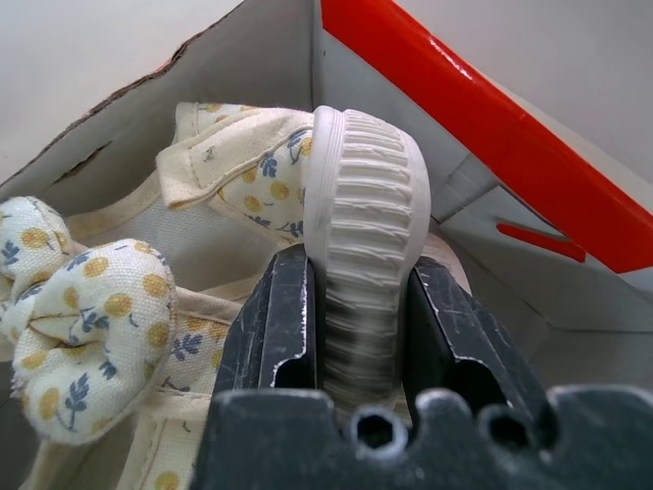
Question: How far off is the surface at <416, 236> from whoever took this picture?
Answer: 8 centimeters

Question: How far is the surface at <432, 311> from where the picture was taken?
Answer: 7 centimeters

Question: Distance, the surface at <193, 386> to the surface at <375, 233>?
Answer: 6 centimeters

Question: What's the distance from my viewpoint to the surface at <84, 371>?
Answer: 8 centimeters

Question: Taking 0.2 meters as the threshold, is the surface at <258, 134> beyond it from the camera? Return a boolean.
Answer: false

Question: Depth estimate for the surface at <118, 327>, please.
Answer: 7 centimeters

